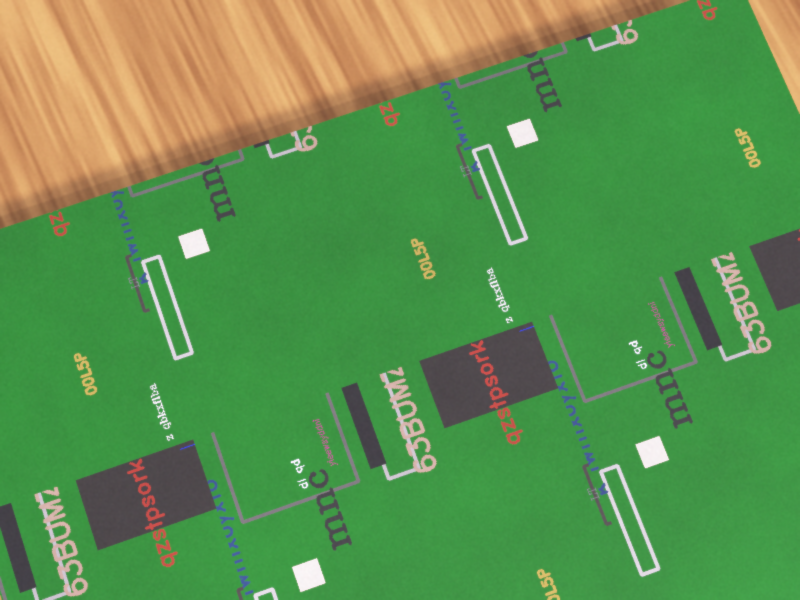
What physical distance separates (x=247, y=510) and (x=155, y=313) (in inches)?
2.24

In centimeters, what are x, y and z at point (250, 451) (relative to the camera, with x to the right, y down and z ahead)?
(-3.8, 3.8, 46.6)

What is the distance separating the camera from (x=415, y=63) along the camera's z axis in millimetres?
511

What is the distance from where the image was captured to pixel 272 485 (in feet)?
1.52

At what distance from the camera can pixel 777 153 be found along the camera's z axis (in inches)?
19.29

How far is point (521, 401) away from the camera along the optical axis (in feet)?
1.54

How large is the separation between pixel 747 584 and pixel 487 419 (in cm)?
7.6

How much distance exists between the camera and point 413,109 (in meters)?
0.49

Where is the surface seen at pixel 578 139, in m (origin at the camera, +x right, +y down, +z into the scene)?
(0.047, -0.043, 0.491)

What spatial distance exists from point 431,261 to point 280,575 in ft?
0.29

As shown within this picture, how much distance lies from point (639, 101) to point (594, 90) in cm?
1.2

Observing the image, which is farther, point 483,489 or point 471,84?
point 471,84

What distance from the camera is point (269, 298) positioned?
477 millimetres

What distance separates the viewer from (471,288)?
47.9cm

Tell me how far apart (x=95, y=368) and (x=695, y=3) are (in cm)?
18.8

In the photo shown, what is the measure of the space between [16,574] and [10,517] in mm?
14

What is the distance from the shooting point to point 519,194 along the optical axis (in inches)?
19.14

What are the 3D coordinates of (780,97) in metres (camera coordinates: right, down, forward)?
(0.102, -0.054, 0.494)

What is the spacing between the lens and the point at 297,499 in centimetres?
46.3
